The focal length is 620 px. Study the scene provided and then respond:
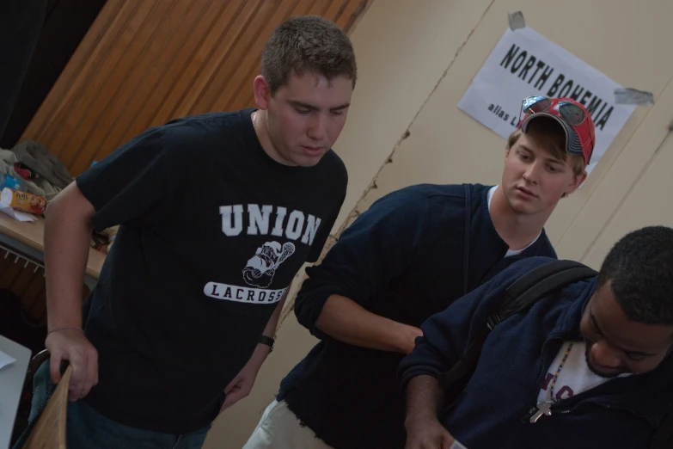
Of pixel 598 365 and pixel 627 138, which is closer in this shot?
pixel 598 365

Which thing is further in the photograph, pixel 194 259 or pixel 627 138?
pixel 627 138

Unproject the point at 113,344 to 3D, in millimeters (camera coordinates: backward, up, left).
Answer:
(-1418, -274, 511)

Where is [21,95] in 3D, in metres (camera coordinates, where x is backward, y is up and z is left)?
(-3.35, 0.70, 1.70)

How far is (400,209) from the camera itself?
1.73 meters

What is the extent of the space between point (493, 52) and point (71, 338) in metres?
2.00

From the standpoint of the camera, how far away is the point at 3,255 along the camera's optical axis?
11.0 ft

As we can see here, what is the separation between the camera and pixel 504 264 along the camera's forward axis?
5.61 feet

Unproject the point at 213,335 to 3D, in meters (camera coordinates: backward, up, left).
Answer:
(-1.49, -0.26, 0.29)

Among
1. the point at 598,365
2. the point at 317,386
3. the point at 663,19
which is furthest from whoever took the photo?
the point at 663,19

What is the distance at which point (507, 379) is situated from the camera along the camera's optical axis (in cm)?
134

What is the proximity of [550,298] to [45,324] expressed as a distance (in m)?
2.73

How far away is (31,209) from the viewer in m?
2.79

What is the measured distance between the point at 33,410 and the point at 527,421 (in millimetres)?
1058

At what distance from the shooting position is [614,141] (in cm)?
257

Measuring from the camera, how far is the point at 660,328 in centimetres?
115

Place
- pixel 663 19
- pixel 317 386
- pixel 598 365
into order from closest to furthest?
pixel 598 365 < pixel 317 386 < pixel 663 19

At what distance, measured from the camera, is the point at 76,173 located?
10.8ft

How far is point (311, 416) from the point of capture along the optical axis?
170cm

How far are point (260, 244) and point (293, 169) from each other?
0.20 m

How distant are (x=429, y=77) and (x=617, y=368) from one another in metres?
1.75

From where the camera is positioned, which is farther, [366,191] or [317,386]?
[366,191]

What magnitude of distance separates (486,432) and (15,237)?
212 centimetres
